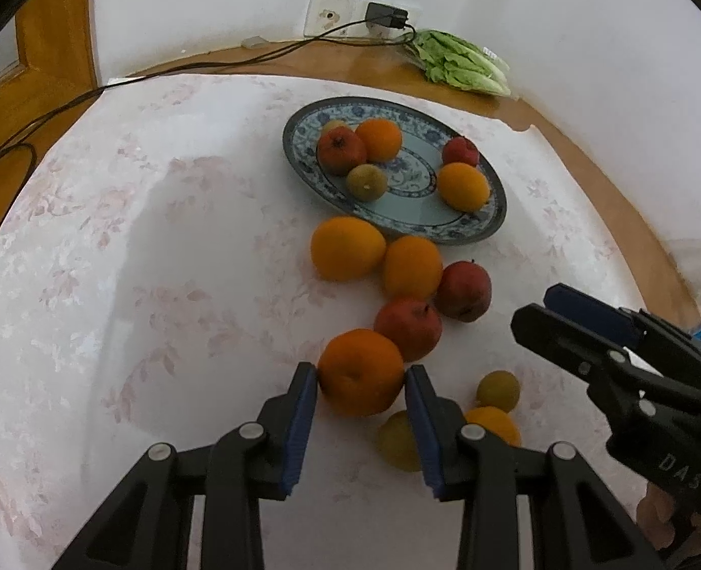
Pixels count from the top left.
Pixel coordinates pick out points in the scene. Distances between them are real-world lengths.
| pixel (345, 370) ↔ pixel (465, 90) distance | 0.496 m |
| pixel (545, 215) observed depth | 0.255 m |
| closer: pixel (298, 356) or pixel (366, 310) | Pixel (298, 356) |
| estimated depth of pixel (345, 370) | 0.111 m |
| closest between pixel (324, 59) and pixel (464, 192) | Pixel (464, 192) |
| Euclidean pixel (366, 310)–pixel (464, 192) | 0.110 m |
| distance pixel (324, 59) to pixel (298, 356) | 0.416 m |
